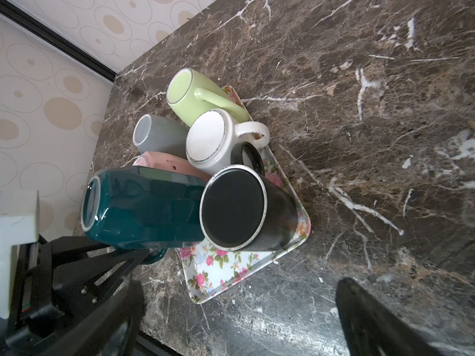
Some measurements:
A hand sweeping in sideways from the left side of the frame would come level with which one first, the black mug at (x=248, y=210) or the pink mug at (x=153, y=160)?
The pink mug.
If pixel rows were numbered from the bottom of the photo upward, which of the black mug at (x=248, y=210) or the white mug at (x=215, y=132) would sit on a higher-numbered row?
The white mug.
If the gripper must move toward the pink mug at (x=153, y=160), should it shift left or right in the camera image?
Left.
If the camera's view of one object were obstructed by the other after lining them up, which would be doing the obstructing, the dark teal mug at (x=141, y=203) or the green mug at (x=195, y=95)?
The dark teal mug.
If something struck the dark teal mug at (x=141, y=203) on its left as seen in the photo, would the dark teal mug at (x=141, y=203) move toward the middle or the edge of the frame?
The middle.
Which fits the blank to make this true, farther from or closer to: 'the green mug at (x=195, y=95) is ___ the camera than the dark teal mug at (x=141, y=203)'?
Farther from.
